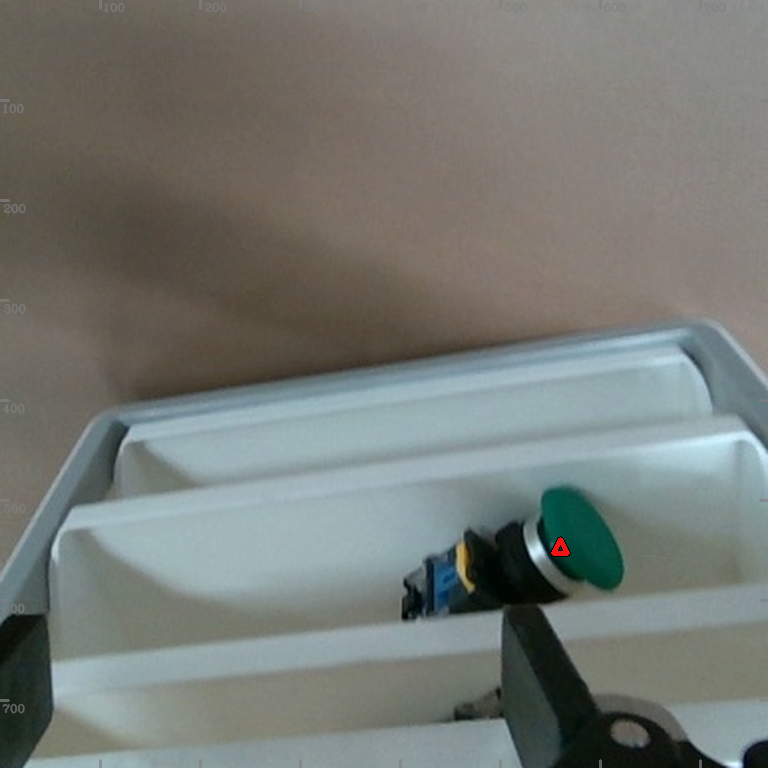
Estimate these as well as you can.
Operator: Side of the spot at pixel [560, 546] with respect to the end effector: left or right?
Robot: My answer: right.
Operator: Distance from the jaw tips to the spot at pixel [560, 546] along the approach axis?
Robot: 9.2 cm from the fingertips.
